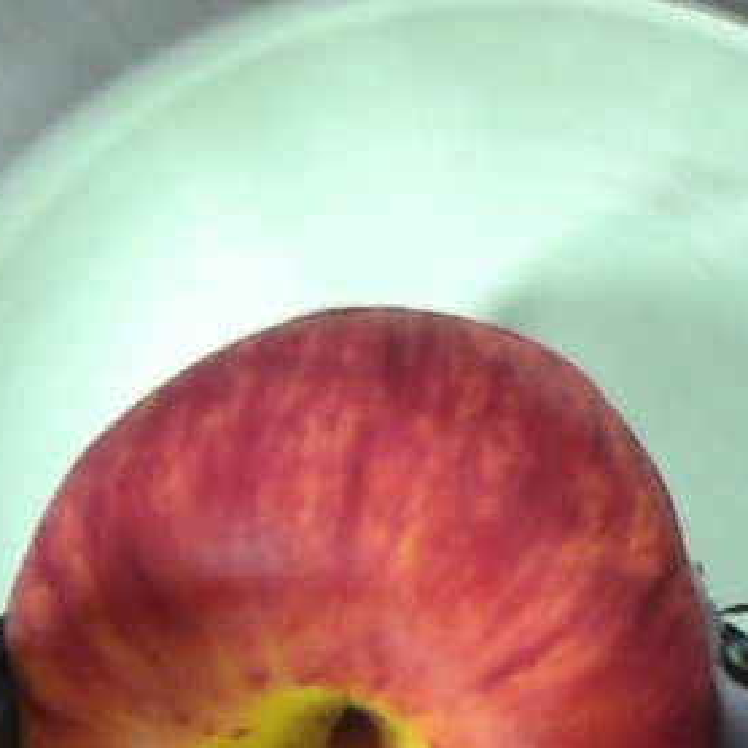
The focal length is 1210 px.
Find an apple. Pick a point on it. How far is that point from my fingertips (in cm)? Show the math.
Where the fingertips would meet: at (367, 639), depth ≈ 13.4 cm
Apple: at (361, 639), depth ≈ 9.7 cm
Forward = object depth - fingertip depth = 9.7 - 13.4 = -3.7 cm
Right of the fingertips ≈ 0.0 cm
Down from the fingertips ≈ -0.7 cm
Total distance = sqrt(forward^2 + right^2 + down^2) = sqrt((-3.7)^2 + 0.0^2 + (-0.7)^2) = 3.8 cm
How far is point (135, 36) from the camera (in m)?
0.218
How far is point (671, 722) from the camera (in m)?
0.104
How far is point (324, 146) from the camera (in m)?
0.198
